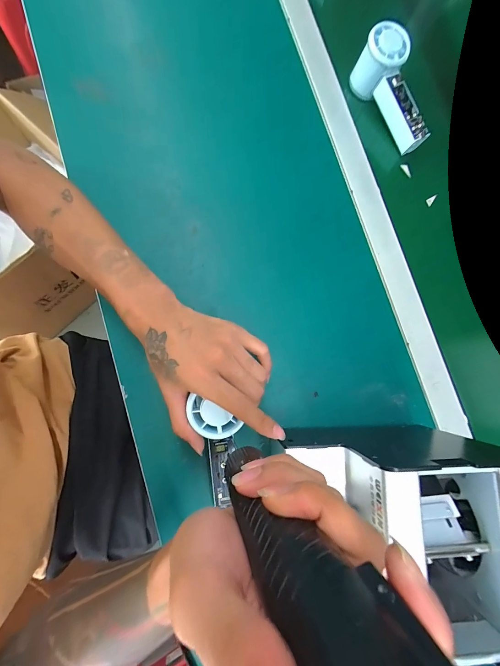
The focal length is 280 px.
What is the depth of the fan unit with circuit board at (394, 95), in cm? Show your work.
Endpoints: (375, 24), (404, 155)
True size: about 18.4 cm
Apparent size = sqrt((404 - 375)^2 + (155 - 24)^2) = 134 px
Distance from the camera = focal length * true size / apparent size = 280 * 18.4 / 134 = 38.4 cm
